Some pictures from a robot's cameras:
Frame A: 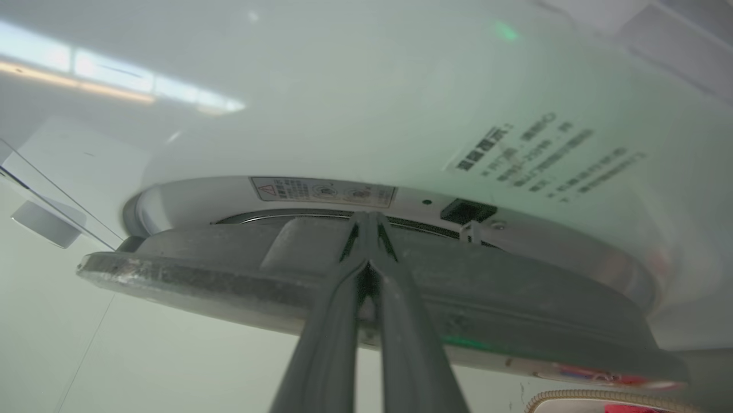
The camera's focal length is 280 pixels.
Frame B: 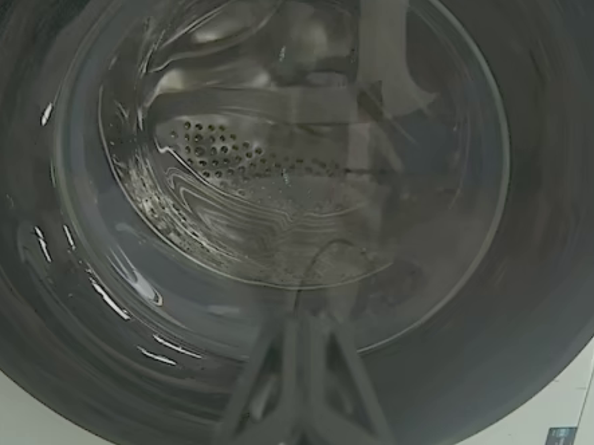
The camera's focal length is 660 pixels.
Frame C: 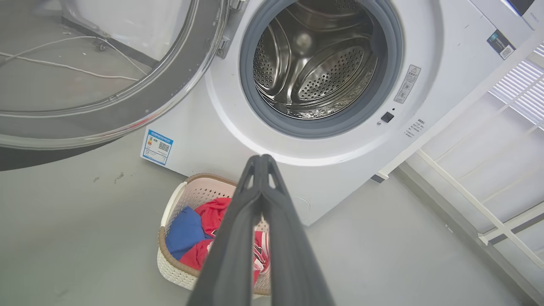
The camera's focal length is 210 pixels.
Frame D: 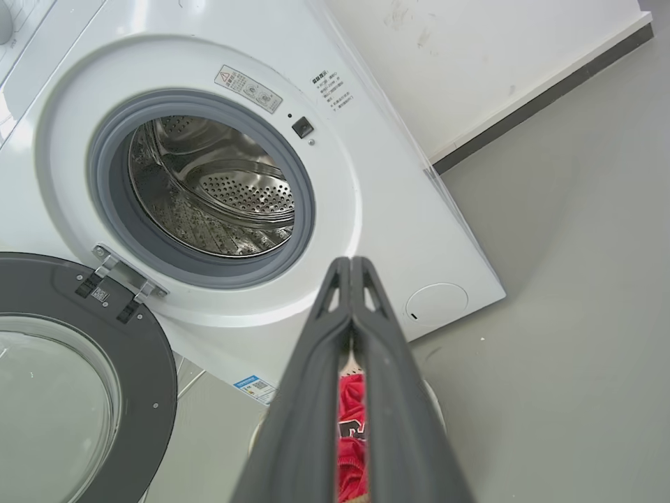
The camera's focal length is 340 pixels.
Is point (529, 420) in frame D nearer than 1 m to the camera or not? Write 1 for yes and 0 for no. 1
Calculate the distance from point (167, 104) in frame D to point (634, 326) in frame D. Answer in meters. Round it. 0.72 m.
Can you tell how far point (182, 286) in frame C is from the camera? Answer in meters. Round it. 0.43 m.
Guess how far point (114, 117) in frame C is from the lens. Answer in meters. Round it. 0.27 m.
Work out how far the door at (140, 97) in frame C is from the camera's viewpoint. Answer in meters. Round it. 0.30 m.
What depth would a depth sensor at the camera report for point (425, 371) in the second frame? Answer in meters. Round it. 0.49 m.
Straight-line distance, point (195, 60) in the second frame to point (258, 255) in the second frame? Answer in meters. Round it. 0.16 m.
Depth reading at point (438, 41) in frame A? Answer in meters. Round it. 0.06 m.
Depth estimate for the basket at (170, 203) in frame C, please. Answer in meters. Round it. 0.40 m.
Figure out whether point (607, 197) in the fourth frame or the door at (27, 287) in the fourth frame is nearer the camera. The door at (27, 287) in the fourth frame.
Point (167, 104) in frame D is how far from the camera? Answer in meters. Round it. 0.44 m.
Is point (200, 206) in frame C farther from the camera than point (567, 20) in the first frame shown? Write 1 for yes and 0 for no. 1
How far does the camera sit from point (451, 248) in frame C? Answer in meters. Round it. 1.22 m.
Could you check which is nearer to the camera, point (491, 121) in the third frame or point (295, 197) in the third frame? Point (295, 197) in the third frame.
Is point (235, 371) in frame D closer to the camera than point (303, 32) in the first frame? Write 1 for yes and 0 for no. 0
